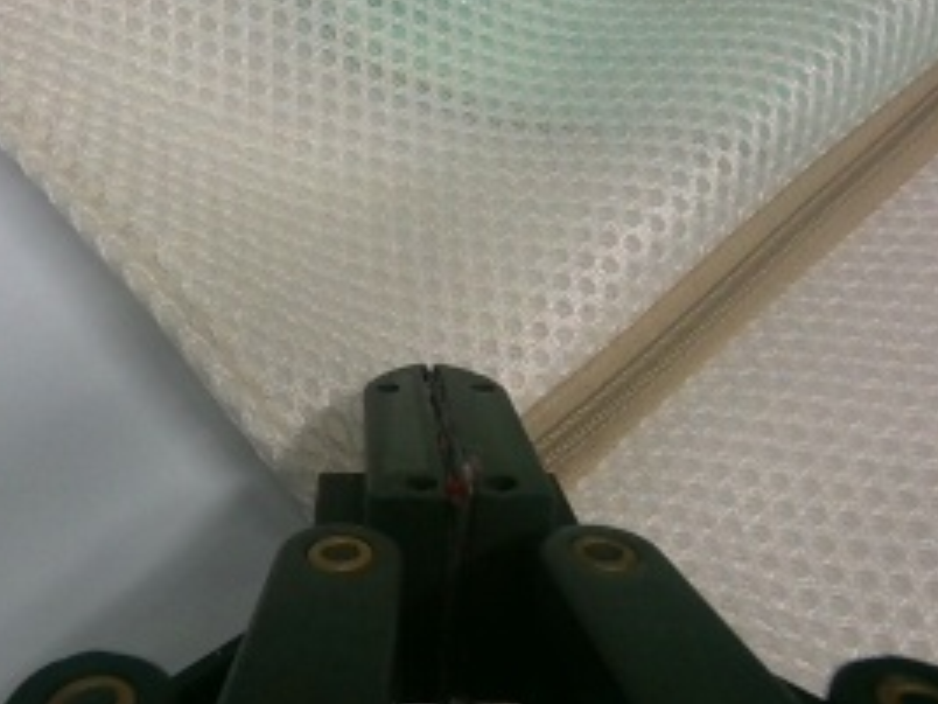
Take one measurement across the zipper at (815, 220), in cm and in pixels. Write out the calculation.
Physical size ≈ 1.3 cm
Opposite edges: (787, 189), (834, 241)
Apparent size = √((834 − 787)² + (241 − 189)²) = 70 px
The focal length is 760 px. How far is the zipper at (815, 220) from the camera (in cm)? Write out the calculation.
Distance from the camera = focal length × physical size ÷ apparent size = 760 × 1.3 ÷ 70 = 14.1 cm
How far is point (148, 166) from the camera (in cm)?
12.5
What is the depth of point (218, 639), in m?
0.104
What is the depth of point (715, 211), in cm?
12.5
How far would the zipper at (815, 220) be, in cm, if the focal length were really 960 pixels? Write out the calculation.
Distance from the camera = focal length × physical size ÷ apparent size = 960 × 1.3 ÷ 70 = 17.8 cm
